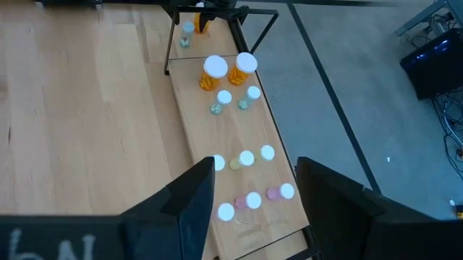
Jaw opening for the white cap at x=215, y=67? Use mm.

I'd estimate 46 mm.

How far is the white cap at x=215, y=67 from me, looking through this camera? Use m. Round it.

About 0.44 m.

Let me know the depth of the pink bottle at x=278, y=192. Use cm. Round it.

I'd say 44 cm.

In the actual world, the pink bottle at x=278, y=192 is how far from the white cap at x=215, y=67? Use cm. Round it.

Roughly 26 cm.

